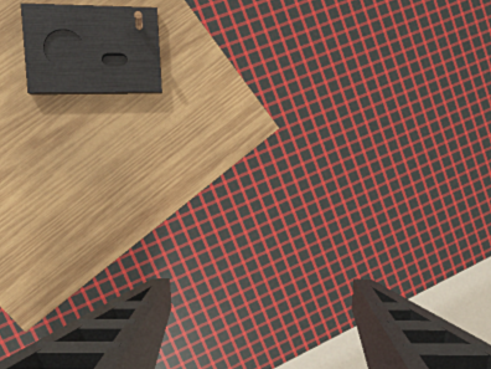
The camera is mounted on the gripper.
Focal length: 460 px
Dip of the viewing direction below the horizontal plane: 78 deg
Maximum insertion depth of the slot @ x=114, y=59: 1.0 centimeters
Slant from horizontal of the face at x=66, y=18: 0 deg
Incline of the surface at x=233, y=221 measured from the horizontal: 0 deg
